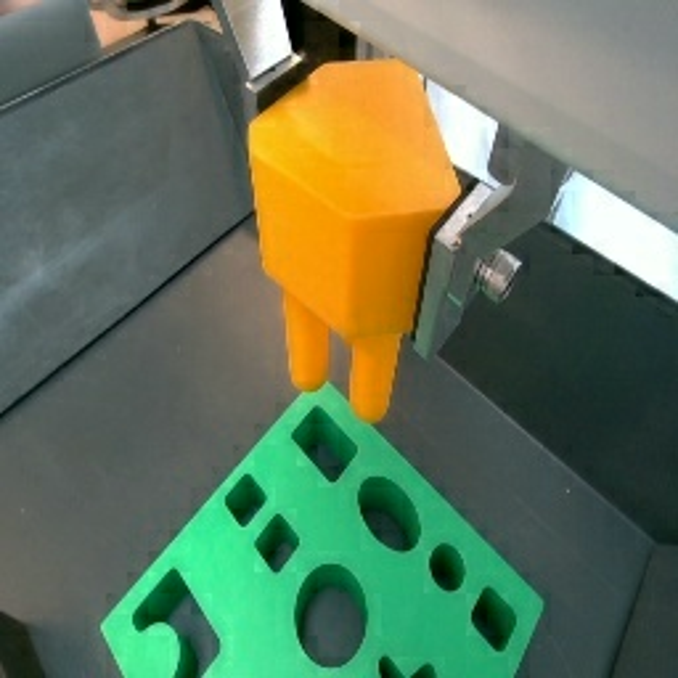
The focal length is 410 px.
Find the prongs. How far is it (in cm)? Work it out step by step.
Position in the image: (369, 366)
Edge pixels: (351, 373), (393, 380)
Size in the image = √((393 − 351)² + (380 − 373)²) = 43 px
True size ≈ 1.7 cm
Depth = focal length × true size ÷ size in the image = 410 × 1.7 ÷ 43 = 16.2 cm
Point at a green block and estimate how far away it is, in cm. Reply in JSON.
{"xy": [207, 544], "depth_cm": 32.1}
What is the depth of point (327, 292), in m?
0.13
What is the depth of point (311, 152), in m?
0.12
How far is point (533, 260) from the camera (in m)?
0.34
